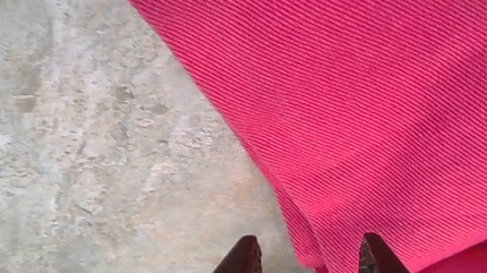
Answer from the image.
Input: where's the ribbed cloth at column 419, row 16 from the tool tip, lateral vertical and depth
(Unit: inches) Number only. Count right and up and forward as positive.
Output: [1.2, 1.5, 2.1]
